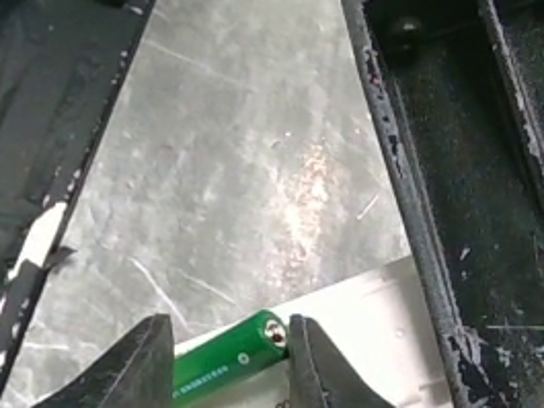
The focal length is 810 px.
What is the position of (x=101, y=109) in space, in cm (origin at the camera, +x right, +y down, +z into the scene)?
(-7.8, -4.3, 36.8)

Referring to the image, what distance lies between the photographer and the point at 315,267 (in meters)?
0.37

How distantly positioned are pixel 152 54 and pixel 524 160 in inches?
10.75

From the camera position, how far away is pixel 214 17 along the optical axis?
0.40 meters

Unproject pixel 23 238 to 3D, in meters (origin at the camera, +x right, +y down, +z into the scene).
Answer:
(-0.105, 0.015, 0.338)

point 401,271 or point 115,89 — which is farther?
point 115,89

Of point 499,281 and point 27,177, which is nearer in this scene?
point 499,281

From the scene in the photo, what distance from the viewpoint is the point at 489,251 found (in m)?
0.14

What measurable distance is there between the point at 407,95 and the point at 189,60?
251 millimetres

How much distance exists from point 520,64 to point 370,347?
0.190ft

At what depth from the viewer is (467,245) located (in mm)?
139

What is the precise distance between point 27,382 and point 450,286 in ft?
0.76

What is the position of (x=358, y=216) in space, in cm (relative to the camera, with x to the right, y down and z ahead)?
(4.1, 0.6, 38.4)

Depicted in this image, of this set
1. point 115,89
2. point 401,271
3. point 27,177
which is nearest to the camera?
point 401,271

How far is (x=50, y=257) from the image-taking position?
33.8cm

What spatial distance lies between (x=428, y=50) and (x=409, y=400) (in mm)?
65

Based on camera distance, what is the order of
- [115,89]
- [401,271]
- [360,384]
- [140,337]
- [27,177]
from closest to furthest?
1. [360,384]
2. [140,337]
3. [401,271]
4. [27,177]
5. [115,89]

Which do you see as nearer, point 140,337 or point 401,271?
point 140,337

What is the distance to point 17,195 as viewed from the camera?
1.128 ft

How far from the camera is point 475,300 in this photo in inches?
5.34

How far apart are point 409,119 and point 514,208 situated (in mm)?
26

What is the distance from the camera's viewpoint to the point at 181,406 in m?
0.15

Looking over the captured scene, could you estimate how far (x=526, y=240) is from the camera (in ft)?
0.45
